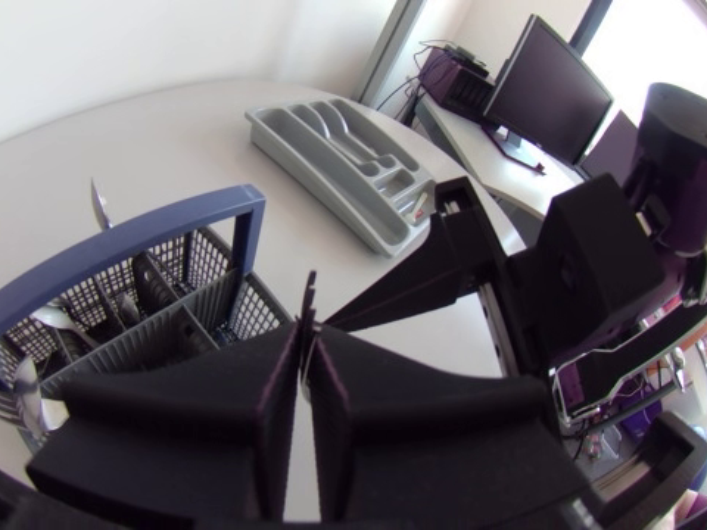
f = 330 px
- the spot at (84, 127) vs the spot at (140, 358) depth delta: 0.187m
- camera range to the spot at (416, 103): 1.321m
- the spot at (330, 346) camera range: 0.077m
- nearer to lens (the spot at (405, 321) / the spot at (371, 212)): the spot at (405, 321)
- distance between the spot at (405, 321) and the spot at (140, 358): 0.344m
- the spot at (245, 40) depth value: 0.659m
